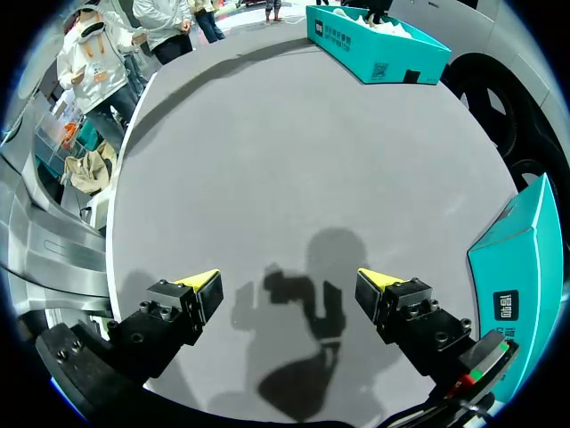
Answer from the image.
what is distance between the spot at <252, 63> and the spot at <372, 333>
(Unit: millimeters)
Roughly 634 millimeters.
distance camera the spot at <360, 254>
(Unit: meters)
Maybe 0.218 meters.
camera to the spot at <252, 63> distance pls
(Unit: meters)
Roughly 0.412 meters from the viewpoint.
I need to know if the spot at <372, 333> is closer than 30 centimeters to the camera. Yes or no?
yes
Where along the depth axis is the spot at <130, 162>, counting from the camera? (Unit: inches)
Roughly 12.7 inches from the viewpoint.
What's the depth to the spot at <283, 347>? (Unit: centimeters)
It's roughly 18.2 centimeters from the lens.
